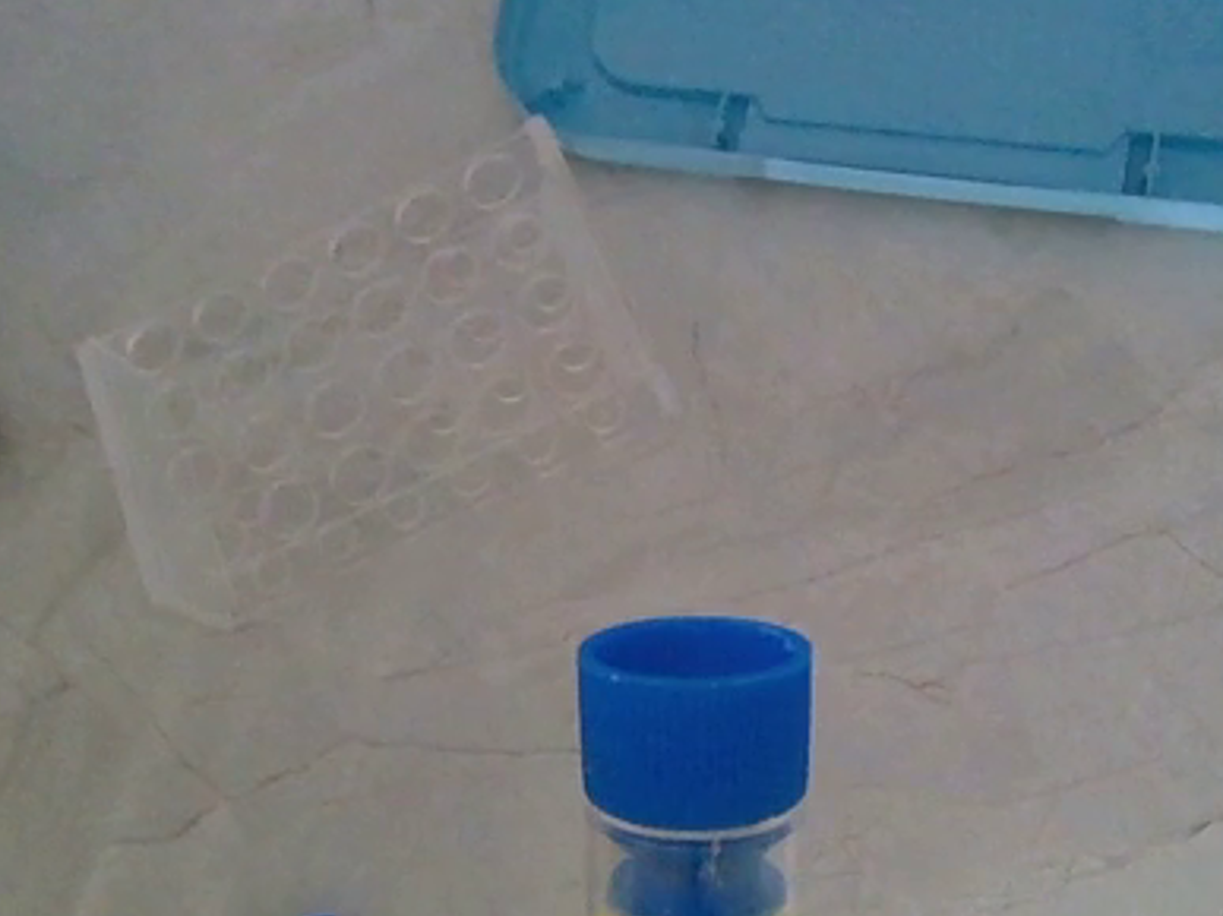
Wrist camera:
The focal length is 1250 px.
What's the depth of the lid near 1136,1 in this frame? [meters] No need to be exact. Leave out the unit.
0.32
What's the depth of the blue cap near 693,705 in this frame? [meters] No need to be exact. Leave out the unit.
0.08
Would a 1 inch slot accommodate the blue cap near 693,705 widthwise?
yes
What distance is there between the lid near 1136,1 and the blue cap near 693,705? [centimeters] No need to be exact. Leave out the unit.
31
